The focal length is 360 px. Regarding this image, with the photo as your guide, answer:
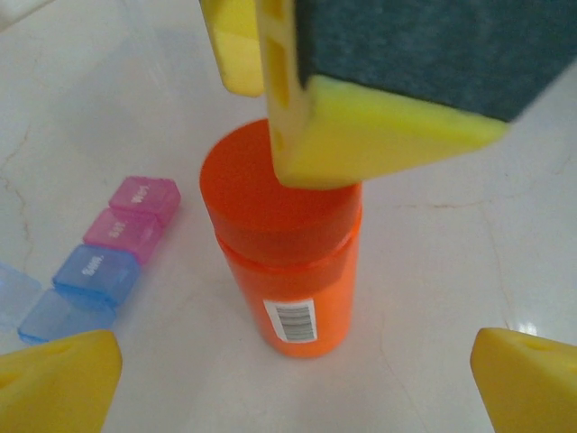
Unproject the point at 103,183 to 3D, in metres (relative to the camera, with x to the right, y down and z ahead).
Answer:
(-0.144, -0.025, 0.273)

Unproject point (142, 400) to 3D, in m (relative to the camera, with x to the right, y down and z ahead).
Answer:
(-0.071, 0.090, 0.170)

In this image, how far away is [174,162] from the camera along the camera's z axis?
0.281m

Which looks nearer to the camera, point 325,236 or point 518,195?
point 325,236

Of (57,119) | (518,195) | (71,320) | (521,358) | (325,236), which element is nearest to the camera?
(521,358)

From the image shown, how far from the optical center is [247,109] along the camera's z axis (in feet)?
1.043

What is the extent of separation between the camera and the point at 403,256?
0.208 meters

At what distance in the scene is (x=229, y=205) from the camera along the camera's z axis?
10.2 centimetres

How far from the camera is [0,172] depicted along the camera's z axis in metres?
0.292

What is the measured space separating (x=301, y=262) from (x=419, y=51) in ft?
0.252

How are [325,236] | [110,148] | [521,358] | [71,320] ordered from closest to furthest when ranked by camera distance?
[521,358], [325,236], [71,320], [110,148]

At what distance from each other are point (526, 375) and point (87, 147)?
33.4 cm

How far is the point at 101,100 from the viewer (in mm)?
351

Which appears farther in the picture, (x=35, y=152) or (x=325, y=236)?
(x=35, y=152)

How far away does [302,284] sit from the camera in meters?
0.118

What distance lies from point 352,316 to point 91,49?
17.60 inches

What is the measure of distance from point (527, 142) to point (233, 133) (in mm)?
241

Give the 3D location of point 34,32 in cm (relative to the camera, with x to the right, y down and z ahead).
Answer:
(-34.7, -25.1, 47.9)

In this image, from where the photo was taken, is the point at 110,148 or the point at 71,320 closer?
the point at 71,320

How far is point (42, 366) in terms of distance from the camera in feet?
0.228

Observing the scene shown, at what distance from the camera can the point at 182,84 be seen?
0.356 m

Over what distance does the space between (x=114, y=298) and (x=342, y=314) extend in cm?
12.0

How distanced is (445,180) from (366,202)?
0.058 m
